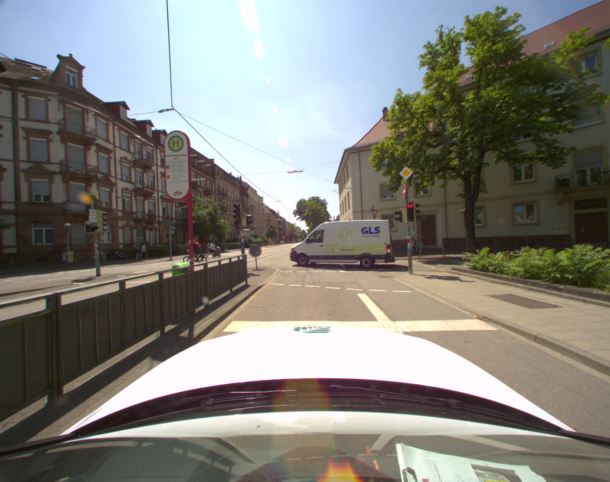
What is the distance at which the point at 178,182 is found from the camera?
4.59 m

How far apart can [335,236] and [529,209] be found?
51.9 ft

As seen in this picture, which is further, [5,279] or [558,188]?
[558,188]

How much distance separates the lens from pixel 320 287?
24.3 feet

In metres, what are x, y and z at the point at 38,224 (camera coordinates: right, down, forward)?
(-24.10, -1.35, 20.31)

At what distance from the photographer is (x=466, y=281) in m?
7.65

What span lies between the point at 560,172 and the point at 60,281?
1163 inches

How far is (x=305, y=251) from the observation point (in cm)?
1323

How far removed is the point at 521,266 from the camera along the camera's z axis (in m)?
6.67

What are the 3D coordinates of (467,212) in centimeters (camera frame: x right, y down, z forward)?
(1102, -184, 1594)

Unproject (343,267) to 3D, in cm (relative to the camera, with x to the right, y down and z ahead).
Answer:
(187, 153, 1254)

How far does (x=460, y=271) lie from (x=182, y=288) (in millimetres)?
9571

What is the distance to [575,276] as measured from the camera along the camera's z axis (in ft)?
17.8

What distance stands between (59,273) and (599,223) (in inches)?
1356

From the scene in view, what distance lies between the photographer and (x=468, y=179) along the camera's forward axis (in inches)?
615

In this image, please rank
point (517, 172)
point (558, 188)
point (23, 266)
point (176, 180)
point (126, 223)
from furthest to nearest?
point (126, 223) → point (23, 266) → point (517, 172) → point (558, 188) → point (176, 180)

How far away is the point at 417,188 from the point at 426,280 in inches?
434

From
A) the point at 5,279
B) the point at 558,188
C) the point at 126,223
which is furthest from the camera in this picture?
the point at 126,223

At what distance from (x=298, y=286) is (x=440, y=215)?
17.5 m

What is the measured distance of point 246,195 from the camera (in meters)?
74.5

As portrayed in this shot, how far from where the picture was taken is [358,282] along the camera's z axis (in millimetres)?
8200

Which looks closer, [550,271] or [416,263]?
[550,271]

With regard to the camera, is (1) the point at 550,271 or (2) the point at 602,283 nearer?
(2) the point at 602,283
